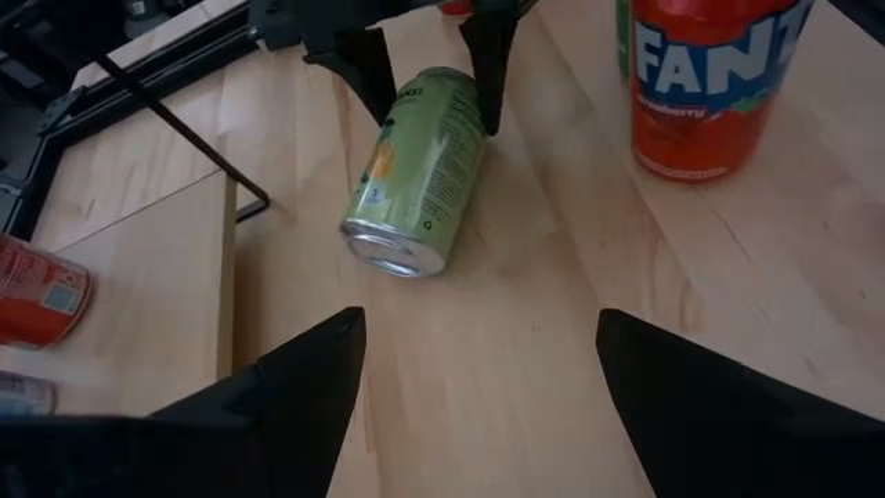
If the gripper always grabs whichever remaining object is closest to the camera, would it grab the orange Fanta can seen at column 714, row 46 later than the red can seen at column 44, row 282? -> No.
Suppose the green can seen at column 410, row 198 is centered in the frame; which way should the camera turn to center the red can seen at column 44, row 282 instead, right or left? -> Left.
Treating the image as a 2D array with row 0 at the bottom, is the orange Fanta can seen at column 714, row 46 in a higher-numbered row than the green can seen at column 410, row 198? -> Yes.
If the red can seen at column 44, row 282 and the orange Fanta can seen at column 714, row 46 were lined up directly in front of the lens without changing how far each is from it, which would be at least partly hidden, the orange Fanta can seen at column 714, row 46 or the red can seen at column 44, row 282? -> The red can.
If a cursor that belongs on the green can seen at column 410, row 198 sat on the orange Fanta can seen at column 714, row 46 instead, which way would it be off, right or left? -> Right.
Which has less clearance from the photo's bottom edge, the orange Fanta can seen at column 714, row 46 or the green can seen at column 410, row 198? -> The green can.
